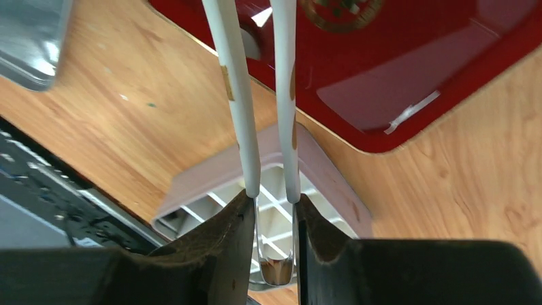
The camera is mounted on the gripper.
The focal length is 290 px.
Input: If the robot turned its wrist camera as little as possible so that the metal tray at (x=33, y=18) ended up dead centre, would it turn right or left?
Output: left
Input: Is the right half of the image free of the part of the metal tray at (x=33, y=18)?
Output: yes
